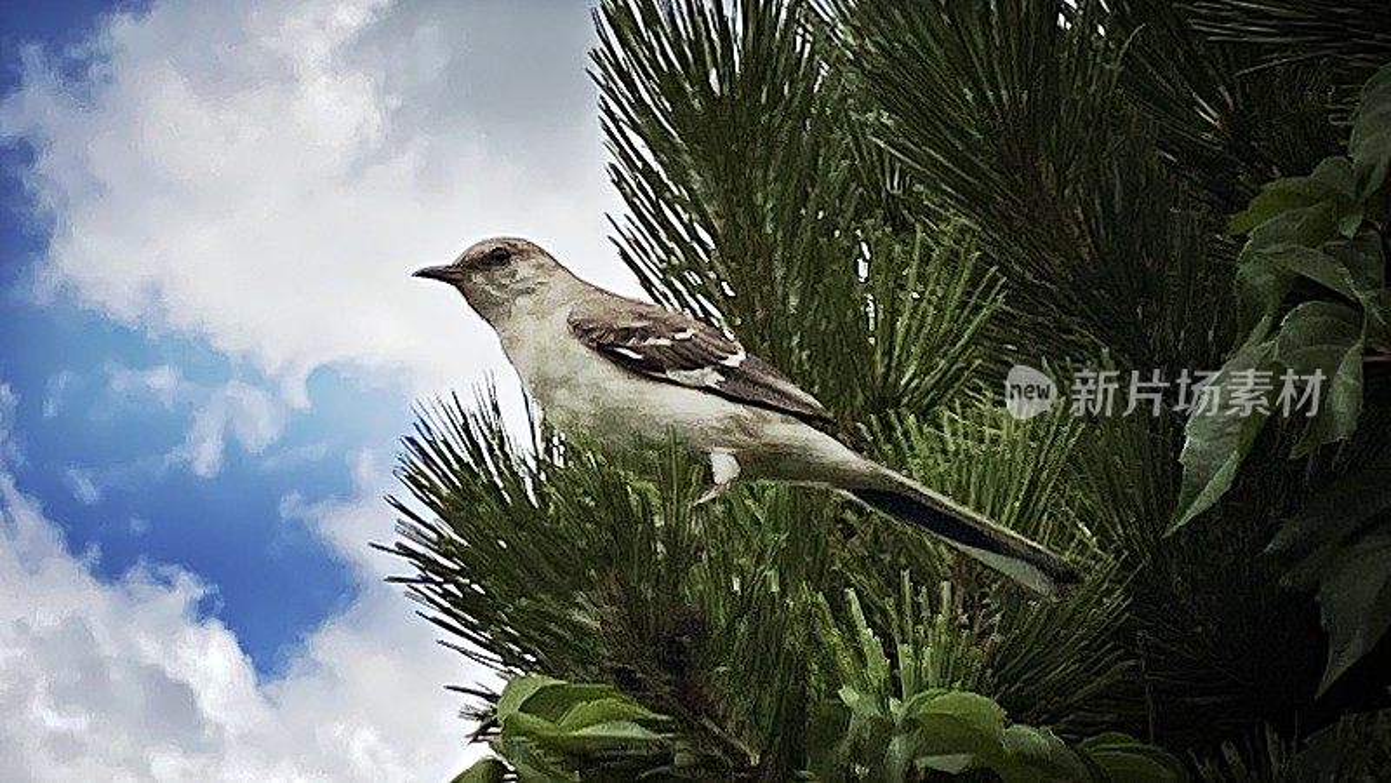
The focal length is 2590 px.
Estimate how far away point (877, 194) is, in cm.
105.4
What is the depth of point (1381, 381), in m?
0.908
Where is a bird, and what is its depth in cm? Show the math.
Position in the image: (696, 399)
Opposite edges: (425, 268), (1077, 582)
Apparent span = sqrt((1077 - 425)**2 + (582 - 268)**2) = 724 px
Real span ~ 24.8 cm
Depth = focal length * real span / apparent span = 2590 * 24.8 / 724 = 88.7 cm
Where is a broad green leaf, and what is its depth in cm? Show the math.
Position in the image: (1219, 437)
Opposite edges: (1172, 531), (1256, 343)
Apparent span = sqrt((1256 - 1172)**2 + (531 - 343)**2) = 206 px
Real span ~ 6.3 cm
Depth = focal length * real span / apparent span = 2590 * 6.3 / 206 = 79.2 cm
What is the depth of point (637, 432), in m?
0.876
